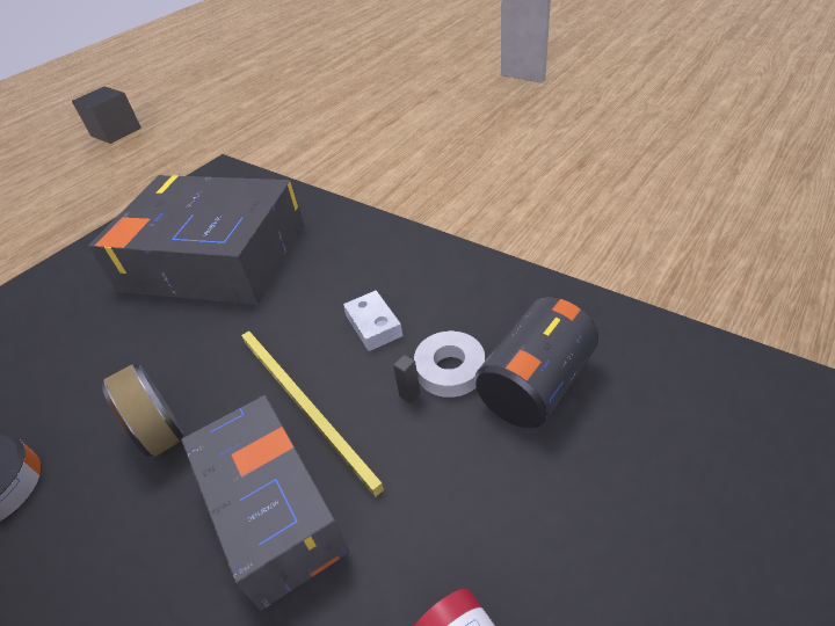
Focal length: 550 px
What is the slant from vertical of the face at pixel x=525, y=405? 0°.
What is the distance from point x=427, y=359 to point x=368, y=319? 8.9 cm.
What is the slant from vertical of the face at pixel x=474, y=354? 90°.
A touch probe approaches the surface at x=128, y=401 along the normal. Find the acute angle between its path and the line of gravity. 28°.
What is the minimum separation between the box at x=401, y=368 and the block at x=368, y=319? 6.6 cm.
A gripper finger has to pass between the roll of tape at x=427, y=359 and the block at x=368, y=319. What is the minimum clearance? 3.5 cm.
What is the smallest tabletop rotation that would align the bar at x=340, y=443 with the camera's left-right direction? 50°.
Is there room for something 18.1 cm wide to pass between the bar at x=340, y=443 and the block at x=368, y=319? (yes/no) No.
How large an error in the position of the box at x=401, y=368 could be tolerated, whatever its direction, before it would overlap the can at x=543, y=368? 5.6 cm.
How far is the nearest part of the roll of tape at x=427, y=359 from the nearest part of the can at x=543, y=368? 1.3 cm.
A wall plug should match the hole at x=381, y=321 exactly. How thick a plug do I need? 1.5 cm.
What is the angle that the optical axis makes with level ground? 45°.
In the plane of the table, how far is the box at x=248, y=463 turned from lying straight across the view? 57°.
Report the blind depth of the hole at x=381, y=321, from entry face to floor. 0.7 cm.
